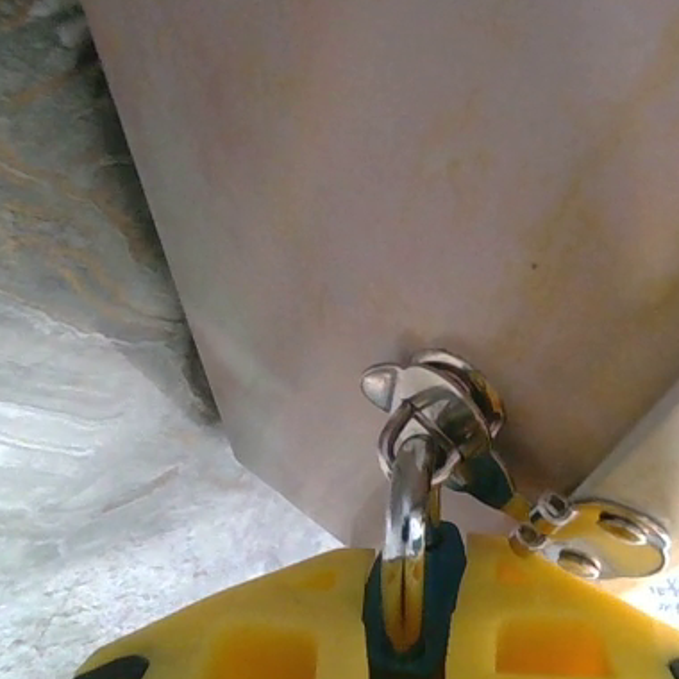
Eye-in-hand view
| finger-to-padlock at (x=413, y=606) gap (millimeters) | 22 |
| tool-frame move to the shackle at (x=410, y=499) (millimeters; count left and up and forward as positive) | [-1, 21, -8] |
